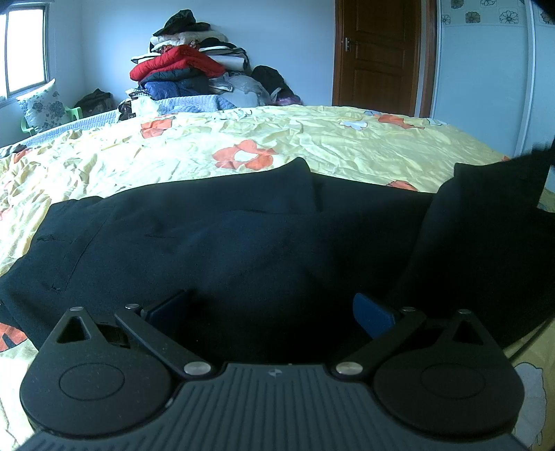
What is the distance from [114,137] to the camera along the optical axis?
47.9 cm

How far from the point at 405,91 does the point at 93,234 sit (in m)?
2.743

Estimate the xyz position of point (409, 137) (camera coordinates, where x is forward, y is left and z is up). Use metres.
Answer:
(0.441, -0.269, 0.190)

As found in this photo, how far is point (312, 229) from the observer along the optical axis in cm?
17.6

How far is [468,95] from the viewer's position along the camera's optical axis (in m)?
0.862

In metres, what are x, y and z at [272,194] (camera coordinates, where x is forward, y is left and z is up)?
(0.215, 0.003, 0.032)

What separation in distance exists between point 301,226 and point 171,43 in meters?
2.124

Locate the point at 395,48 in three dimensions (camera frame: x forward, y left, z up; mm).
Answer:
(1785, -1147, 1746)

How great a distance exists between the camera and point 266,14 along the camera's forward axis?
1.694 metres

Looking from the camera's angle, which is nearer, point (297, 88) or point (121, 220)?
point (121, 220)

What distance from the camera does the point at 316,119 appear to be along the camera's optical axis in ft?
1.673

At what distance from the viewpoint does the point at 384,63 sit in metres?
1.892

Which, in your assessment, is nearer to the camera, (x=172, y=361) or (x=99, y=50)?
(x=172, y=361)

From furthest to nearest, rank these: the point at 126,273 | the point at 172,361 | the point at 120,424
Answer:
the point at 126,273, the point at 172,361, the point at 120,424

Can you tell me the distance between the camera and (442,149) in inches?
15.77

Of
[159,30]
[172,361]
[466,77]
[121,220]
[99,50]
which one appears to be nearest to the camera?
[172,361]

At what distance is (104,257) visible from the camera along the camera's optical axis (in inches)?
6.40

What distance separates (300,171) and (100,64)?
2.919 meters

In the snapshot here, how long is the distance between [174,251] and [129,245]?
0.041 meters

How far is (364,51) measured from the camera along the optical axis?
1845 mm

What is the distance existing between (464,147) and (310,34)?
214.1 cm

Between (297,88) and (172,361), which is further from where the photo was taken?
(297,88)

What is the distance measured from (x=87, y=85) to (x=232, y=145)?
2851mm
